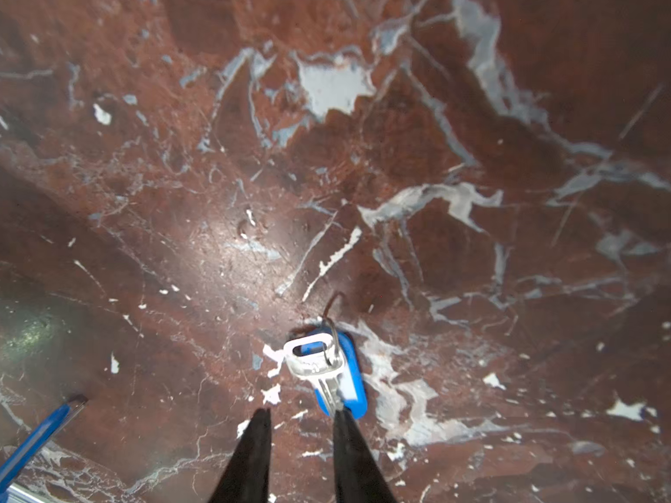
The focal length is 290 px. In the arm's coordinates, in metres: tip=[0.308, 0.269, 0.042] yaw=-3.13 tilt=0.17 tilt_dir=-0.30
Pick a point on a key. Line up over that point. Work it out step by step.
Key: pixel (316, 360)
Spot straight below the gripper: (313, 353)
Offset right in the picture: about 0.001 m
Offset up in the picture: about -0.002 m
Picture right, in the arm's axes = (cos(yaw), sin(yaw)) = (cos(-3.13), sin(-3.13)) = (-1.000, -0.012)
Picture up, in the arm's axes = (-sin(yaw), cos(yaw)) = (0.012, -1.000)
Move = offset right * picture right + offset up * picture up = 0.001 * (-1.000, -0.012) + (-0.002) * (0.012, -1.000) = (-0.001, 0.002) m
Target = tip + move = (0.308, 0.269) + (-0.001, 0.002) = (0.307, 0.271) m
Length of the move = sqrt((-0.001)^2 + 0.002^2) = 0.002 m
Already lined up (within 0.02 m)? 0.002 < 0.02, so yes
